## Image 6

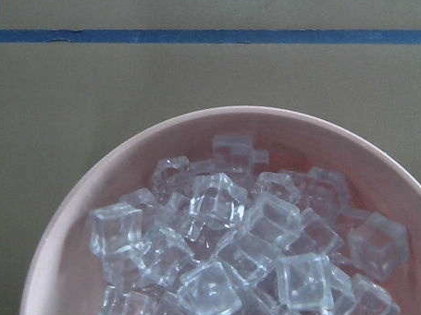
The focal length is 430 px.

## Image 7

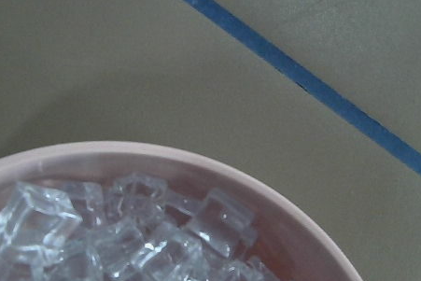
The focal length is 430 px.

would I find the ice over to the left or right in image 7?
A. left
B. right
A.
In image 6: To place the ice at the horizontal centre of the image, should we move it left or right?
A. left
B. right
A.
